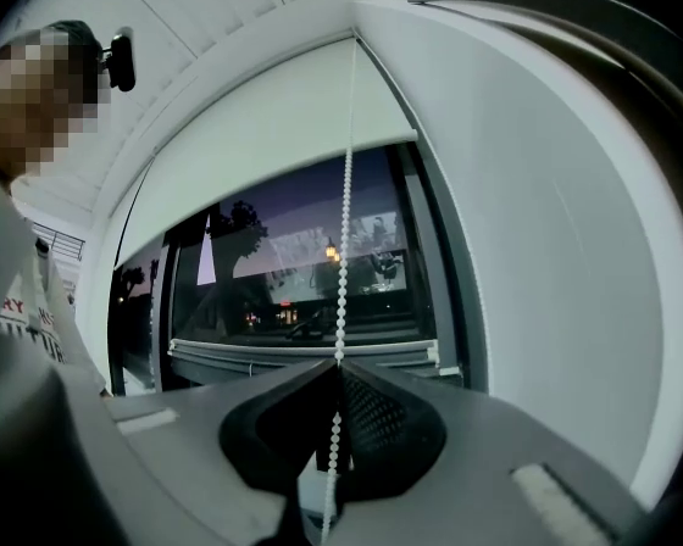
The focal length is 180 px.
What depth does the camera see the spot at pixel column 443, row 371 at, in cm? Roughly is fine. 26
What's the depth to the spot at pixel column 314, row 333, in cm? Roughly is fine. 37
What's the distance to the spot at pixel column 194, row 371 from the camera position, in cm? Roughly is fine. 43
